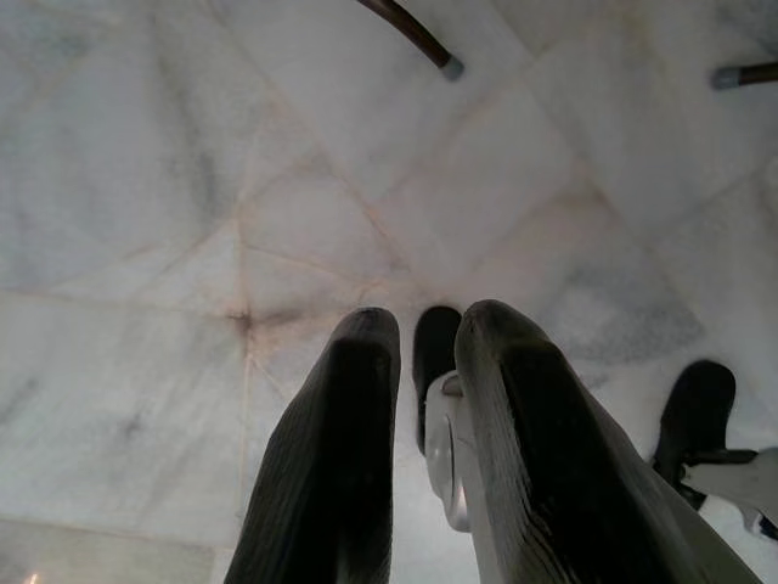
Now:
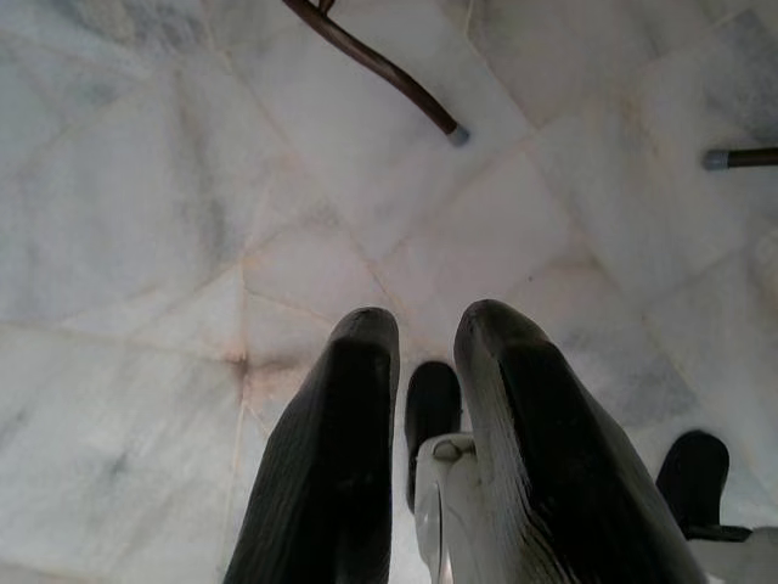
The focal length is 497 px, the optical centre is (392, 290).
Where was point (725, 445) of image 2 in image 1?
[731, 373]
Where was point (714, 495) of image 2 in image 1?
[720, 422]
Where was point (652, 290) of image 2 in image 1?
[658, 221]
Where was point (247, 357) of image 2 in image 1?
[249, 312]
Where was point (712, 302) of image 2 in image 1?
[720, 230]
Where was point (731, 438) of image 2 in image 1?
[737, 365]
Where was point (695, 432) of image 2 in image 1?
[702, 362]
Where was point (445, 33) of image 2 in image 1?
out of view
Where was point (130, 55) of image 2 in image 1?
[98, 0]
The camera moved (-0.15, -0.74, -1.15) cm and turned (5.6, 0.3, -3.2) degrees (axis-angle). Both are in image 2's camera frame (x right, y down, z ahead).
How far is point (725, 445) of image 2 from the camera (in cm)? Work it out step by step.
Match in image 1: (731, 373)
Lens distortion: small
With the camera's turn undone = (731, 373) rotated by (-5.6, -0.3, 3.2) degrees = (728, 443)
Parallax in x = 728 - 725 = 3 px, too small to triangulate
Depth by eye ~ 63.9 cm
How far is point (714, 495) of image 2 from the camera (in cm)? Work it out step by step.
Match in image 1: (720, 422)
Lens distortion: small
With the camera's turn undone = (720, 422) rotated by (-5.6, -0.3, 3.2) degrees = (718, 494)
Parallax in x = 718 - 714 = 4 px, too small to triangulate
Depth by eye ~ 60.5 cm
